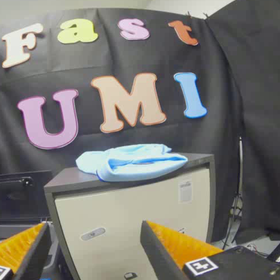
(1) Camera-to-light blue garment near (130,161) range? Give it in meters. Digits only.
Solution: 0.372
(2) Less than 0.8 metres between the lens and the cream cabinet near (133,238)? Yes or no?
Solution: yes
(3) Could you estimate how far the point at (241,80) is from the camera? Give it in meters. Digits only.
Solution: 1.011
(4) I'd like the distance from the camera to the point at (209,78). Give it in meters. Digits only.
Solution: 1.018
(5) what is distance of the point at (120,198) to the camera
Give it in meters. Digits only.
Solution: 0.345
